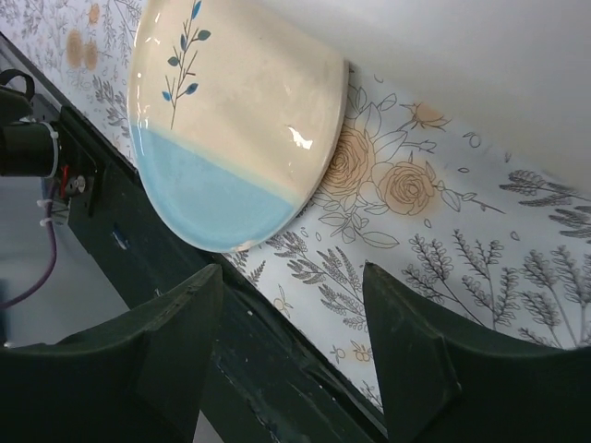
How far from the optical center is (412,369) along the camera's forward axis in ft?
0.274

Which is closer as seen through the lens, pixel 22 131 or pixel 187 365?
pixel 187 365

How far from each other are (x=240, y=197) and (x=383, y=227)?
0.105m

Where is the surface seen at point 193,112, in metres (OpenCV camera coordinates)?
(-0.076, -0.084, 0.268)

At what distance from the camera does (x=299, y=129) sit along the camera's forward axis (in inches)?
8.32

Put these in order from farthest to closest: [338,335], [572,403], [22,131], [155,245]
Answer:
1. [22,131]
2. [155,245]
3. [338,335]
4. [572,403]

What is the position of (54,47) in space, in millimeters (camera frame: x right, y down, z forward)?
(-283, -209, 420)

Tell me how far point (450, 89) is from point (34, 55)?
523 millimetres

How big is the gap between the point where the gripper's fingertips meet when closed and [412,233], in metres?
0.070

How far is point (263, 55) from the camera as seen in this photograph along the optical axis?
226mm

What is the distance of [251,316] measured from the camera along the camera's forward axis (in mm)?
264

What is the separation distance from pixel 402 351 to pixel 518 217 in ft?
0.321

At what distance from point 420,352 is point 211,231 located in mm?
206

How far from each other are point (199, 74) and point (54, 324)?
17.84 inches

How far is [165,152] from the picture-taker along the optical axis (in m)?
0.291

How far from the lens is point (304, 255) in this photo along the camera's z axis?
0.225 m

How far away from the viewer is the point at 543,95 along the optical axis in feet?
0.468

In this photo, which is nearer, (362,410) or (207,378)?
(362,410)

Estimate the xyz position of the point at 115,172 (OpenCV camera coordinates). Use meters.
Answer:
(-0.183, -0.054, 0.366)

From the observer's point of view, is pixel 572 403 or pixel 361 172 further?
pixel 361 172

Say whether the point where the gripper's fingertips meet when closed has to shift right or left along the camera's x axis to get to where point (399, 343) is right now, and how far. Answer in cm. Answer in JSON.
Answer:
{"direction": "right", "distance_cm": 2.8}

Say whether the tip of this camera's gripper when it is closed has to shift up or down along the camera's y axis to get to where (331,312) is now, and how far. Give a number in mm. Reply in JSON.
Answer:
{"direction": "down", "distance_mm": 33}

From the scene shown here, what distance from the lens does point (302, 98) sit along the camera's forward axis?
0.211m

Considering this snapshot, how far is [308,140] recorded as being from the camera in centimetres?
20.6

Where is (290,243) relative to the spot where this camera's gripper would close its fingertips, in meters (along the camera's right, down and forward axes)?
(-0.002, -0.008, 0.082)

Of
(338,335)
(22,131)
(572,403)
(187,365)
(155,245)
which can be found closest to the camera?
(572,403)

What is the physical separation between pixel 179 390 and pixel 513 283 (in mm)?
141
